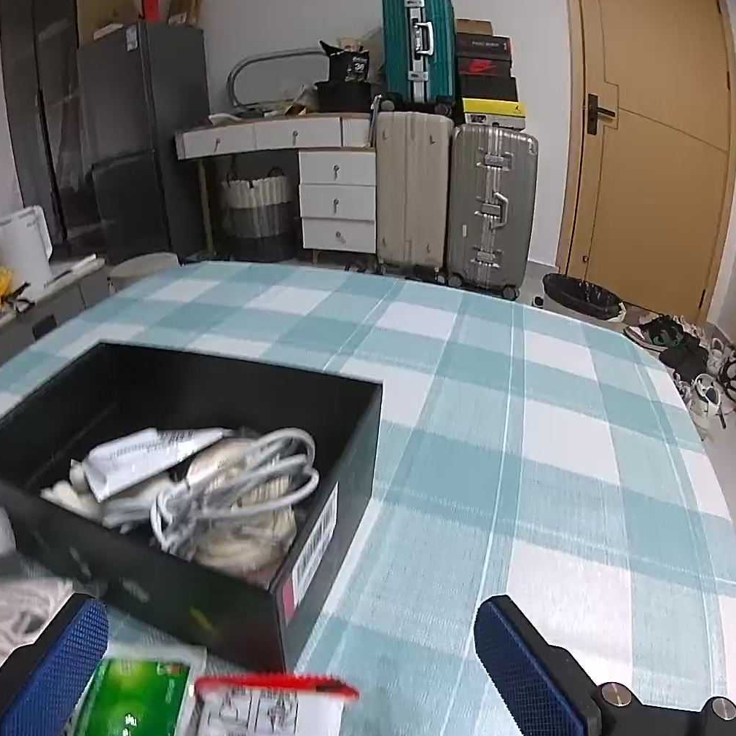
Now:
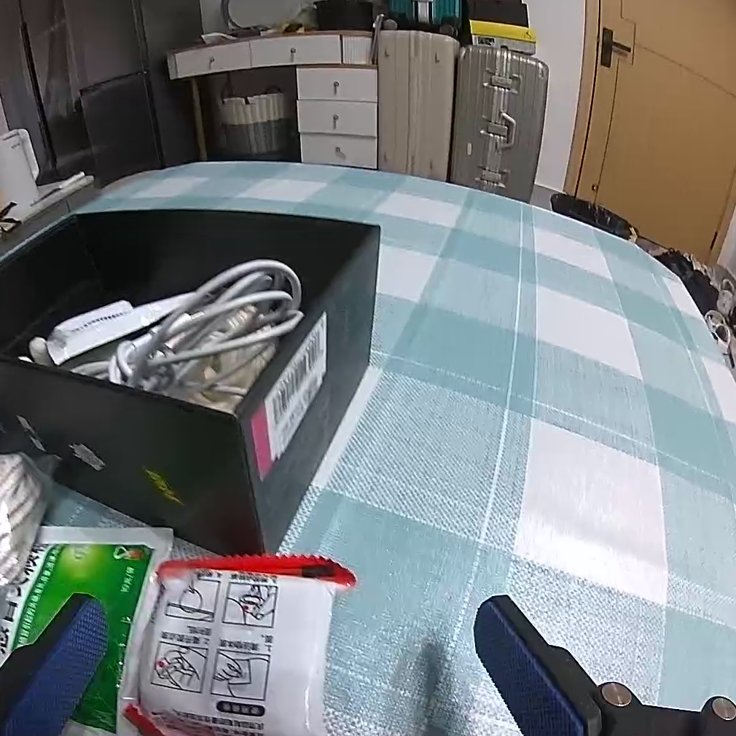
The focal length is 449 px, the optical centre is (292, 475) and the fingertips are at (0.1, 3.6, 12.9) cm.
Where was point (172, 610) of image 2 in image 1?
[213, 720]
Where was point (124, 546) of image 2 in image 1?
[165, 663]
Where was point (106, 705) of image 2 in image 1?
out of view
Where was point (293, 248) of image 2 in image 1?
[307, 400]
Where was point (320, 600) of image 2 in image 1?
[331, 712]
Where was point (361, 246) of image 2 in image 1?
[367, 409]
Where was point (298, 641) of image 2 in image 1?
out of view
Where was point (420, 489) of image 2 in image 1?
[413, 612]
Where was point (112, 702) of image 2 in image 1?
out of view
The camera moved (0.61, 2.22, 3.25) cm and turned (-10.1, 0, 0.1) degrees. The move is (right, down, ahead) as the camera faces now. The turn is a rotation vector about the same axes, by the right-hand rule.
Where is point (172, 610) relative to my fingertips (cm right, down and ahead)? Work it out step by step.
Same point in image 1: (213, 720)
Lens distortion: large, but it has little effect on this depth
Corrected for the turn = (213, 720) rotated by (10.1, 0, -0.1) degrees = (219, 626)
Shift in x = 219 - 172 = 47 px
Pixels from centre = 219 - 292 = -73 px
Depth = (focal length × move right - pixels from centre × move ahead) / shift = (449 × 0.61 - (-73) × 3.25) / 47 = (273.89 - (-237.25)) / 47 = 511.14 / 47 = 10.9 cm
Right of the camera ≈ -3.1 cm
Down from the camera ≈ 3.5 cm
Offset = (right, down, depth) - fingertips = (-3.1, 3.5, 10.9) - (0.1, 3.6, 12.9) = (-3.2, -0.1, -2.0) cm
Between the fingers? maybe
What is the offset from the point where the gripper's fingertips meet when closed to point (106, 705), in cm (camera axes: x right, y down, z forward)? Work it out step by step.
Same point in image 1: out of view, so can't triangulate
Depth by eye ≈ 11.3 cm
Right of the camera ≈ -5.6 cm
Down from the camera ≈ 6.9 cm
Offset = (right, down, depth) - fingertips = (-5.6, 6.9, 11.3) - (0.1, 3.6, 12.9) = (-5.7, 3.3, -1.6) cm
Between the fingers? no
